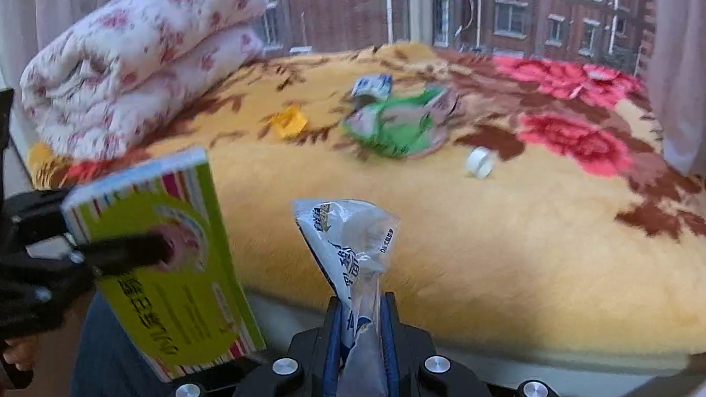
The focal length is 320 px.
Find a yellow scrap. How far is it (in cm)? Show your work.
Location: (289, 122)
Edges: (276, 132), (302, 112)
Span in the image = √((302 - 276)² + (132 - 112)²) = 33 px
Actual span ≈ 4.8 cm
Distance = focal length · actual span / span in the image = 320 · 4.8 / 33 = 46.5 cm
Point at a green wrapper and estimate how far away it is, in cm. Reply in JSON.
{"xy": [396, 123], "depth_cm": 34.8}
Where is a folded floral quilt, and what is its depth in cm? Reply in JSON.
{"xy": [138, 56], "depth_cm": 39.1}
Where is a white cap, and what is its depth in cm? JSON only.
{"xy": [480, 162], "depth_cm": 33.5}
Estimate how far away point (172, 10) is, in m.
0.444
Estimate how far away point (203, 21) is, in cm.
52.5
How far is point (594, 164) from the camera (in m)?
0.360
